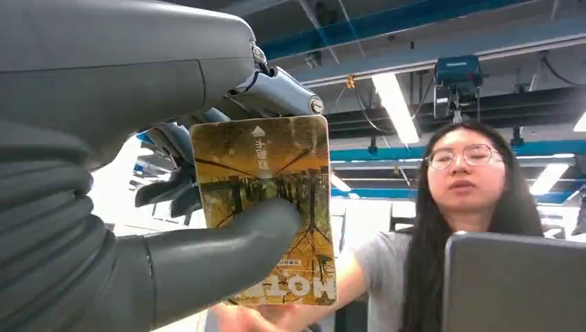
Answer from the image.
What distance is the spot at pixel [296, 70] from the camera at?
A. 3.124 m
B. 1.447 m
A
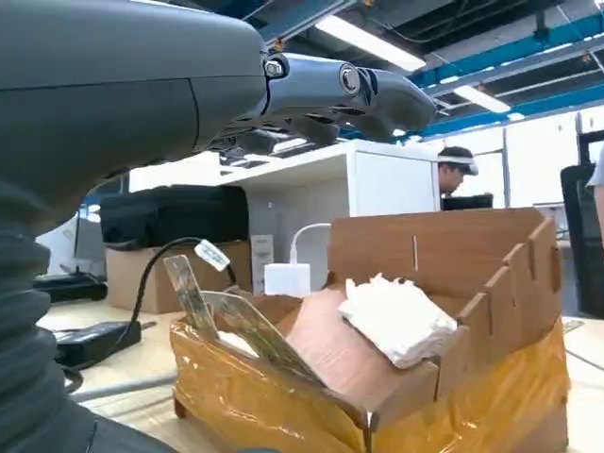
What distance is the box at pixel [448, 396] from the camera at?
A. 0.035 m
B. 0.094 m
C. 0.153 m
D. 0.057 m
C
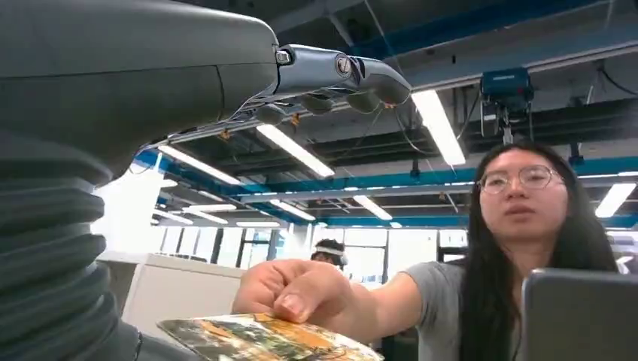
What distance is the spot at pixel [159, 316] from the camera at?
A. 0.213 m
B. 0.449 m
B
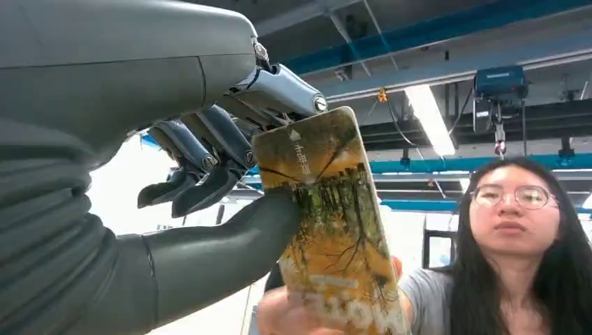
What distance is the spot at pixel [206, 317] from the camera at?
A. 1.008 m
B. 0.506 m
B
